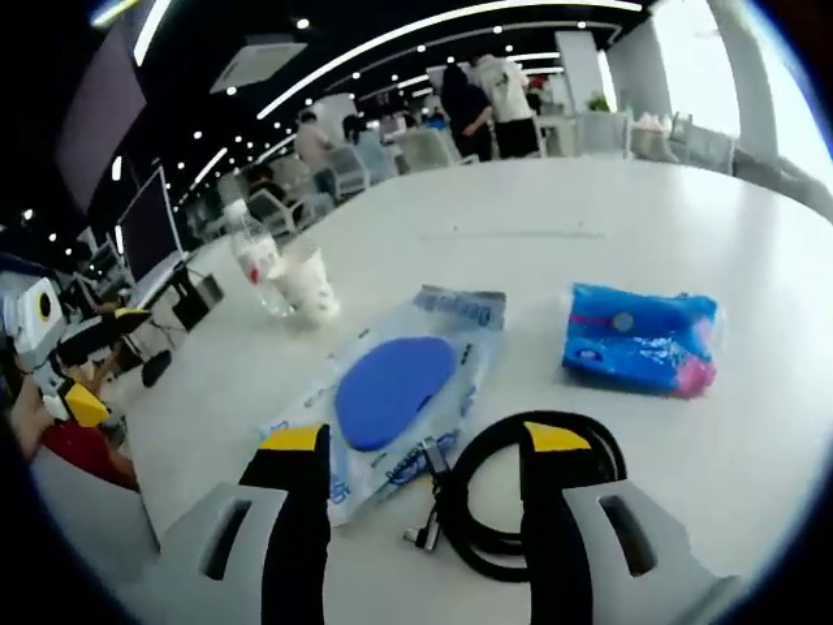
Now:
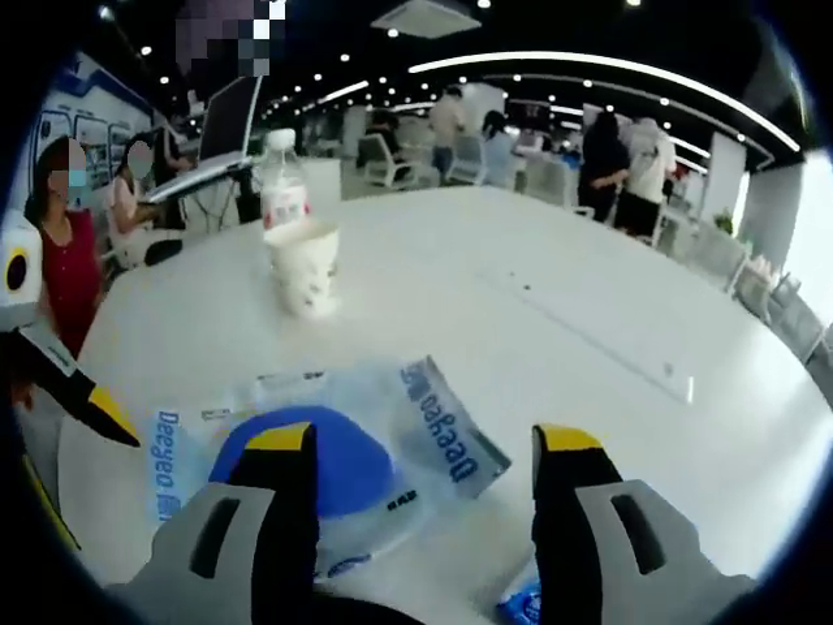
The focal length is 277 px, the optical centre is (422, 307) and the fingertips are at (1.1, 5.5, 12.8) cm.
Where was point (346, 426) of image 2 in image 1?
[406, 341]
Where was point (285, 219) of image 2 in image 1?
[268, 265]
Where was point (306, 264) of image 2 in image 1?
[311, 278]
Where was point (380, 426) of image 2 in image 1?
[424, 331]
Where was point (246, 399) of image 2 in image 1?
[329, 374]
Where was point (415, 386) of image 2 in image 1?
[427, 303]
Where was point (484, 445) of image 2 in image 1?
[485, 296]
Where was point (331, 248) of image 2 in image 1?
[322, 261]
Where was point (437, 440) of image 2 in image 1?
[460, 312]
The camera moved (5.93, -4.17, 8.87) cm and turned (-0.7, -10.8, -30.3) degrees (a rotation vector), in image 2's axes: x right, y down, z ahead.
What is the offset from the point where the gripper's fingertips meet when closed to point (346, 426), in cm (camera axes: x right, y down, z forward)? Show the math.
In image 1: (406, 341)
Lens distortion: small
Corrected for the turn = (406, 341) rotated by (0.7, 10.8, 30.3) degrees = (442, 339)
Disparity in x = 442 - 346 = 96 px
Pixels from centre = 442 - 422 = 20 px
Depth = (focal length · move right - pixels from centre · move ahead) / disparity = (277 · 5.93 - 20 · 8.87) / 96 = (1642.61 - 177.4) / 96 = 1465.21 / 96 = 15.3 cm
Right of the camera ≈ -4.6 cm
Down from the camera ≈ 7.2 cm
Offset = (right, down, depth) - fingertips = (-4.6, 7.2, 15.3) - (1.1, 5.5, 12.8) = (-5.7, 1.7, 2.5) cm
Between the fingers? no
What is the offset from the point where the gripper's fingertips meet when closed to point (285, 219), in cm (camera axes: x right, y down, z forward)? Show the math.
In image 1: (268, 265)
Lens distortion: large, but it mostly cancels out here
Corrected for the turn = (268, 265) rotated by (0.7, 10.8, 30.3) degrees = (367, 210)
Disparity in x = 367 - 285 = 82 px
Pixels from centre = 367 - 422 = -55 px
Depth = (focal length · move right - pixels from centre · move ahead) / disparity = (277 · 5.93 - (-55) · 8.87) / 82 = (1642.61 - (-487.85)) / 82 = 2130.46 / 82 = 26.0 cm
Right of the camera ≈ -14.6 cm
Down from the camera ≈ -9.4 cm
Offset = (right, down, depth) - fingertips = (-14.6, -9.4, 26.0) - (1.1, 5.5, 12.8) = (-15.7, -14.9, 13.2) cm
Between the fingers? no
